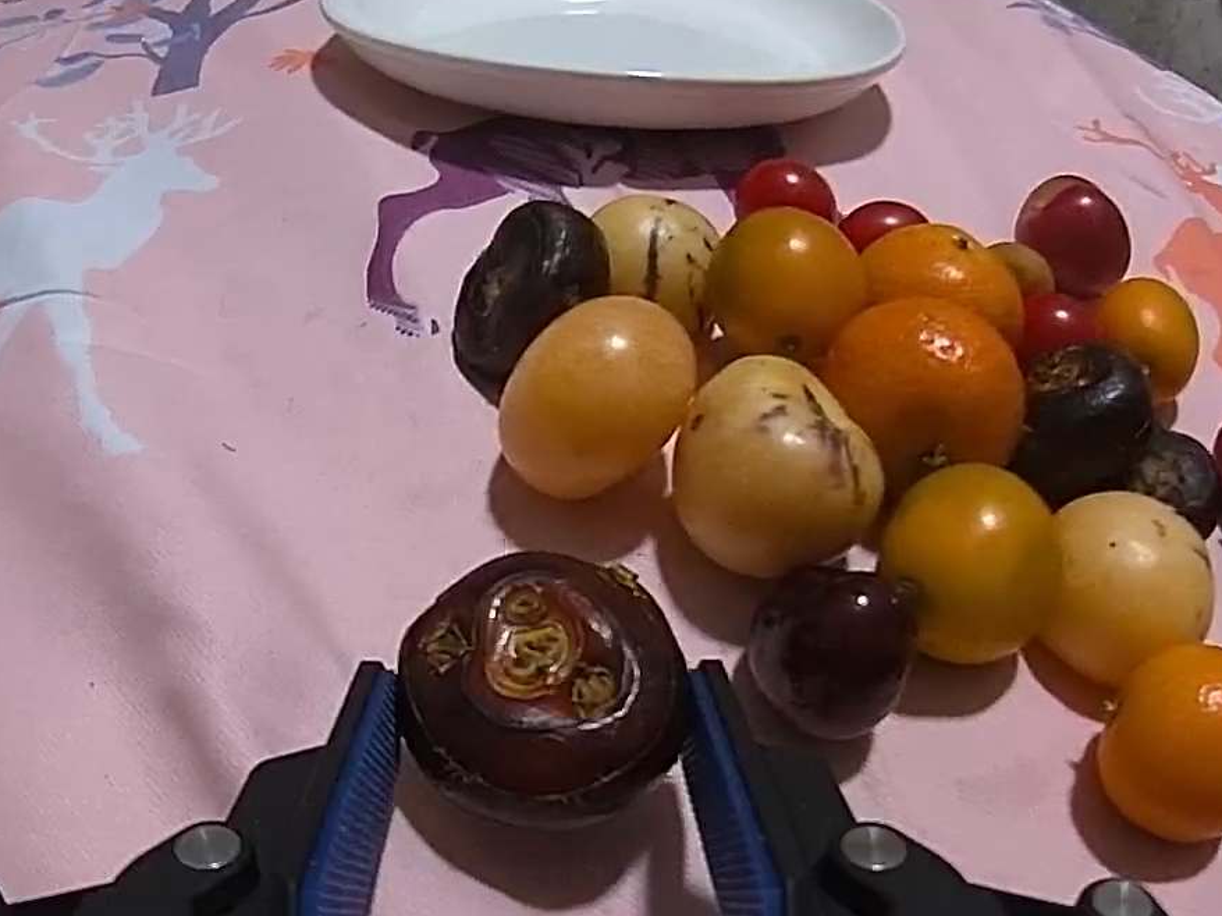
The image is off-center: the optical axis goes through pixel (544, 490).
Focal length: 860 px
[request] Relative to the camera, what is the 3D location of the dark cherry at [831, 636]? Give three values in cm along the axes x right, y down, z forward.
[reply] (4.7, 2.5, 12.8)
